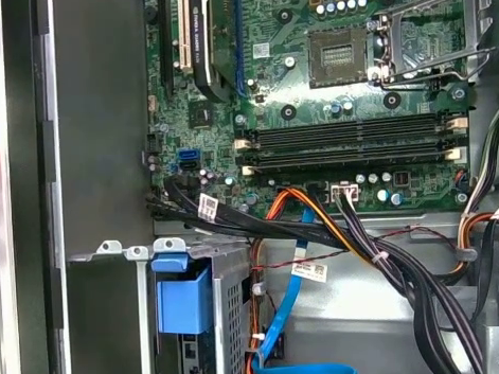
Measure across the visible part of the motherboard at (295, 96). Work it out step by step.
Actual span ~ 24.7 cm
Opposite edges: (148, 96), (471, 96)
Span in pixels = 471 - 148 = 323 px
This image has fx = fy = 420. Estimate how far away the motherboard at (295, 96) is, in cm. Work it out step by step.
Depth = focal length * actual span / span in pixels = 420 * 24.7 / 323 = 32.1 cm
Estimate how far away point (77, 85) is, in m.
0.256
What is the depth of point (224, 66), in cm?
29.6
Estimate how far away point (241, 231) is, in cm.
28.3
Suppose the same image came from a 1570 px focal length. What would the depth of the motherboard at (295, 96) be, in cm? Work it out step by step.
Depth = focal length * actual span / span in pixels = 1570 * 24.7 / 323 = 120.1 cm
